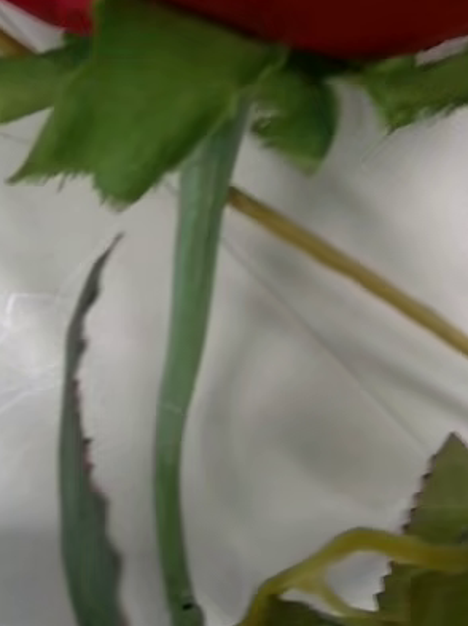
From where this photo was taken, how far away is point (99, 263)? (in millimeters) 103
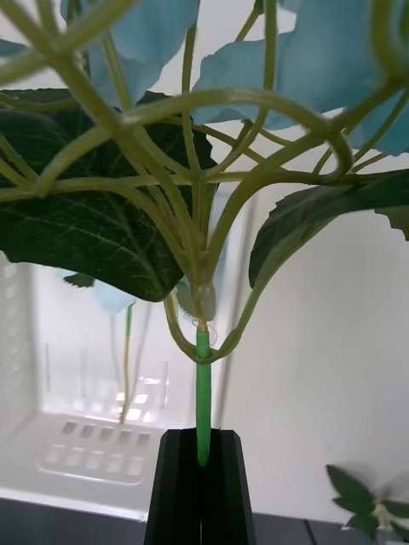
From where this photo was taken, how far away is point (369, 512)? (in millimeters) 476
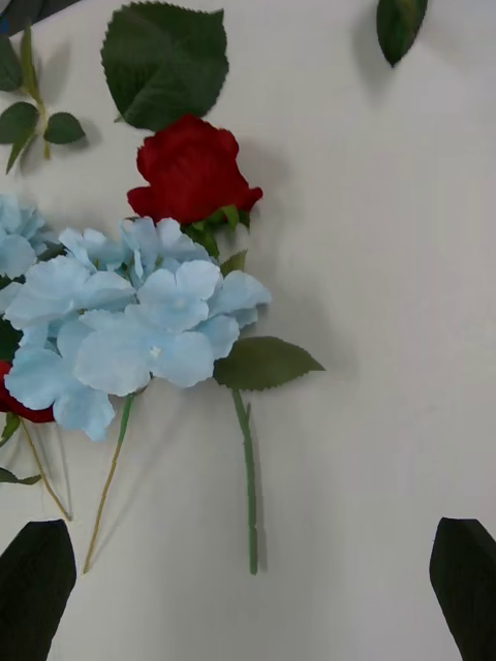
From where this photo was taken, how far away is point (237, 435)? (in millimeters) 295
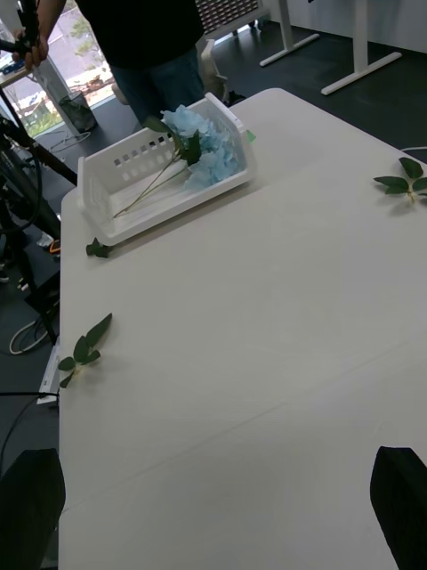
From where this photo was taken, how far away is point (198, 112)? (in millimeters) 849
